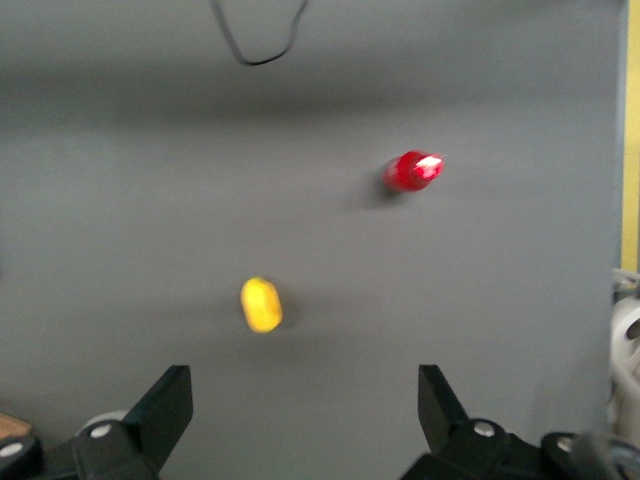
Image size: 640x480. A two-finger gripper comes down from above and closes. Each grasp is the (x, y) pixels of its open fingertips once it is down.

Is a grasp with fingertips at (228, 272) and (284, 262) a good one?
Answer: No

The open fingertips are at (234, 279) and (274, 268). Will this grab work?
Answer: No

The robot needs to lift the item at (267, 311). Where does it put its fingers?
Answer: [[242, 308], [282, 296]]

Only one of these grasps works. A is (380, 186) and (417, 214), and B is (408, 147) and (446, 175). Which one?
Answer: B

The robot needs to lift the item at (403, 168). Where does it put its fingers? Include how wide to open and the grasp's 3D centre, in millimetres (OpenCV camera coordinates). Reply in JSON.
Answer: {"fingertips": [[412, 149], [422, 193]], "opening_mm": 51, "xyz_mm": [106, -79, 441]}

